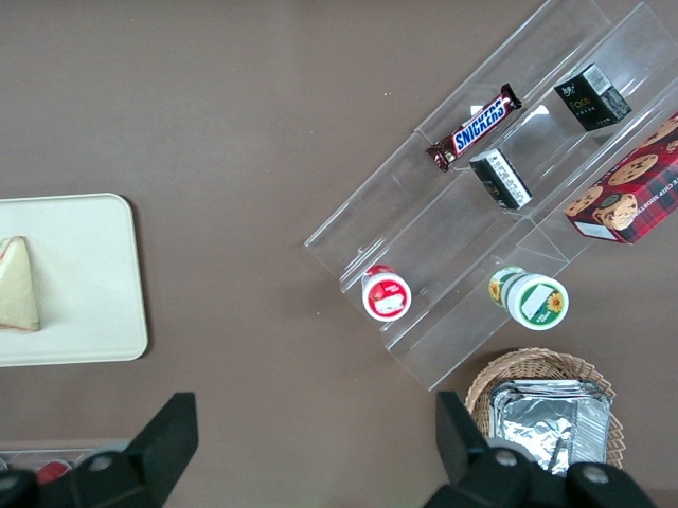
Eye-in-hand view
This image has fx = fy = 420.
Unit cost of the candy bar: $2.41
What's the depth to the tray at pixel (85, 275)?
25.0 inches
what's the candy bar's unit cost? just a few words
$2.41 each
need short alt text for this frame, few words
Snacks in a clear organizer, seen from above
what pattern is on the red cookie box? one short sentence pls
It has a dark plaid pattern over the red, with pictures of cookies.
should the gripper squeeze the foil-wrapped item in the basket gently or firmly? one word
Gently
